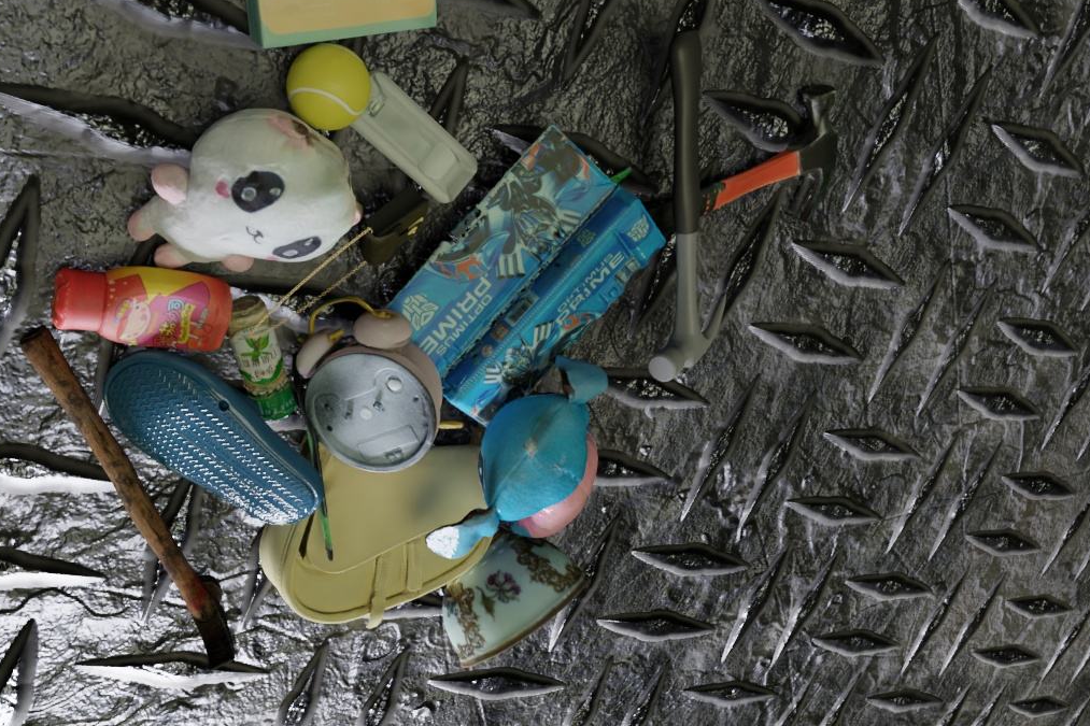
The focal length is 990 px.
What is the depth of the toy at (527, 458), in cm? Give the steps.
Edges: (566, 357), (457, 559)
Real span: about 21.4 cm
Apparent span = sqrt((566 - 457)^2 + (559 - 357)^2) = 230 px
Distance = focal length * real span / apparent span = 990 * 21.4 / 230 = 92.1 cm
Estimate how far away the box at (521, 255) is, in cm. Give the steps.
Edges: (633, 195), (448, 401)
Real span: about 24.7 cm
Apparent span = sqrt((633 - 448)^2 + (401 - 195)^2) = 277 px
Distance = focal length * real span / apparent span = 990 * 24.7 / 277 = 88.3 cm
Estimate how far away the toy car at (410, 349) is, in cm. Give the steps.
Edges: (386, 310), (429, 380)
Real span: about 7.6 cm
Apparent span = sqrt((429 - 386)^2 + (380 - 310)^2) = 82 px
Distance = focal length * real span / apparent span = 990 * 7.6 / 82 = 91.8 cm
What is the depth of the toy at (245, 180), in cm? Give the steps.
Edges: (129, 218), (362, 218)
Real span: about 18.0 cm
Apparent span = 362 - 129 = 233 px
Distance = focal length * real span / apparent span = 990 * 18.0 / 233 = 76.5 cm
